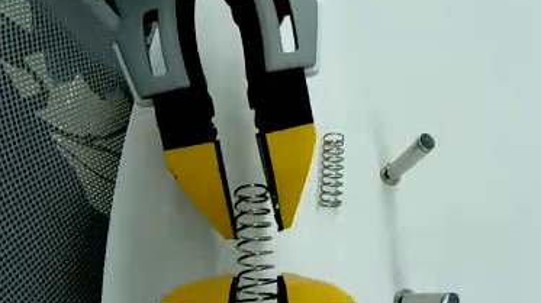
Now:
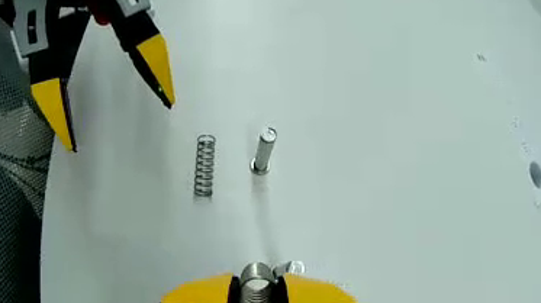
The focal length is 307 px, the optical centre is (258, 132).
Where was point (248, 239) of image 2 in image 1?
[376, 259]
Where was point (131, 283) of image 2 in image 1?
out of view
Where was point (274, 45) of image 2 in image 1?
[393, 37]
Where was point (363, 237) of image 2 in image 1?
[481, 258]
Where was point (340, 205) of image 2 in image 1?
[463, 222]
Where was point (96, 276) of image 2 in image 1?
hidden
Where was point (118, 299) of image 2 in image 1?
out of view
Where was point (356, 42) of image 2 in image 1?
[468, 45]
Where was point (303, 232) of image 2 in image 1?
[430, 252]
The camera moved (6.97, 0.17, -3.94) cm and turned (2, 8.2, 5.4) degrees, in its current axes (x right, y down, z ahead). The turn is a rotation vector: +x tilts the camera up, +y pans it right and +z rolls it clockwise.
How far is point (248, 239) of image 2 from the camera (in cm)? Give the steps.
In image 1: (376, 259)
Lens distortion: too large to triangulate
Depth by eye ≈ 23.4 cm
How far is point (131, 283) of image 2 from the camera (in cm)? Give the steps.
In image 1: out of view, so can't triangulate
Depth by eye ≈ 20.5 cm
